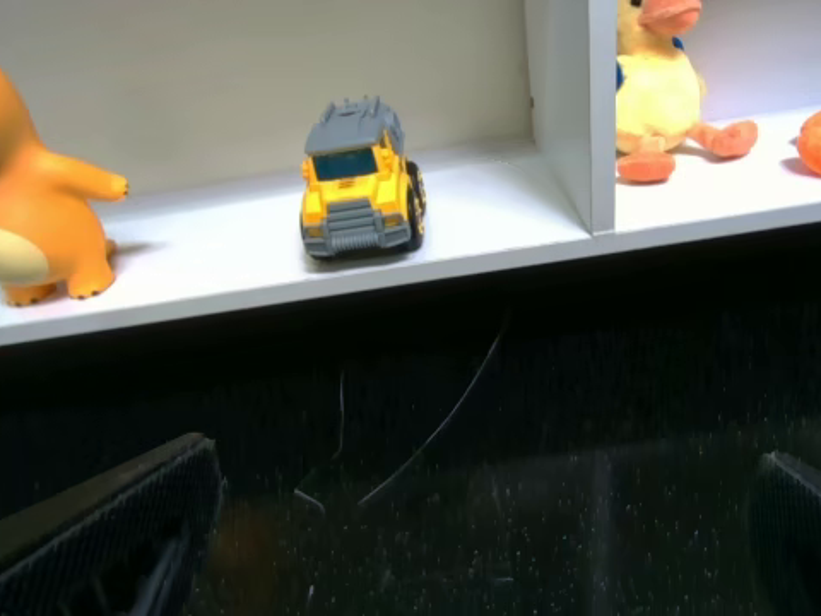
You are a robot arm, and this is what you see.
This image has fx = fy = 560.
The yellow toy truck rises 3 inches from the shelf.
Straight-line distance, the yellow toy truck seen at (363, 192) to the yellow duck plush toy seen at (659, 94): 8 inches.
